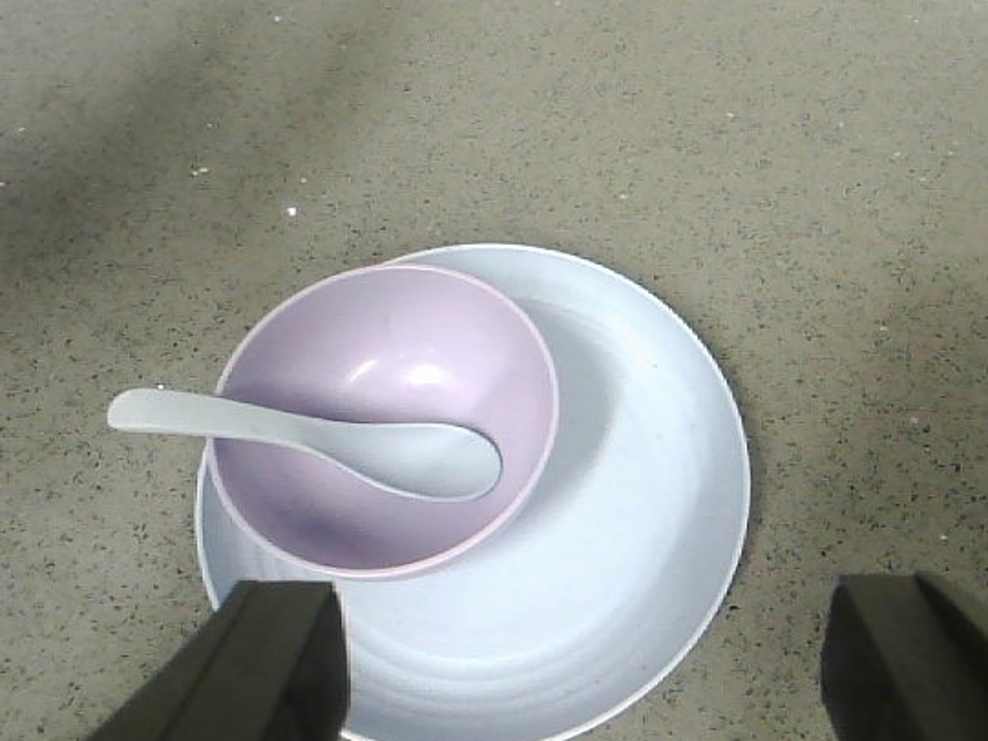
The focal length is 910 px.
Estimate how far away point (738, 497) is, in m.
0.368
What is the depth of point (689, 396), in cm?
40.3
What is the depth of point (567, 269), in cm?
42.3
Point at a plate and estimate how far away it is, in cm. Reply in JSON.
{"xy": [497, 654], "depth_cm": 36.0}
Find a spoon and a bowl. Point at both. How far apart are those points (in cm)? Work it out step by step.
Spoon: pixel (420, 459), depth ≈ 38.9 cm
Bowl: pixel (404, 340), depth ≈ 39.8 cm
Gap across the image ≈ 5.2 cm
Depth gap = 39.8 - 38.9 = 0.9 cm
Distance = √(gap across the image² + depth gap²) = √(5.2² + 0.9²) = 5.3 cm
